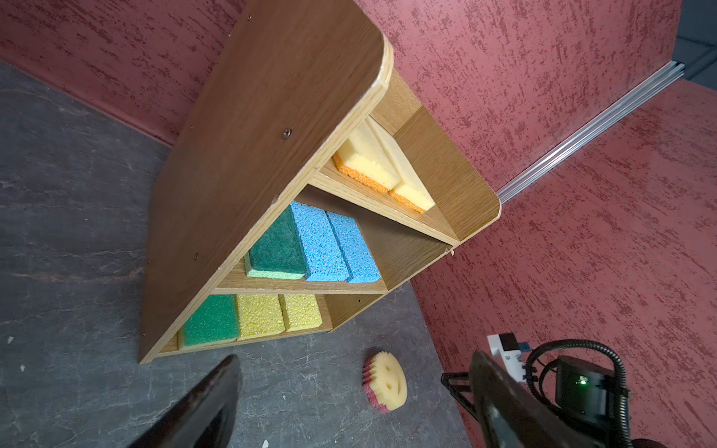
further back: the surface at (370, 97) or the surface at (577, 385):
the surface at (577, 385)
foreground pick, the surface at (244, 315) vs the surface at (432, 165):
the surface at (244, 315)
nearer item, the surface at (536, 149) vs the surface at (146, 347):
the surface at (146, 347)
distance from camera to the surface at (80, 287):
300 millimetres
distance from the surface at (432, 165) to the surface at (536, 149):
559 millimetres
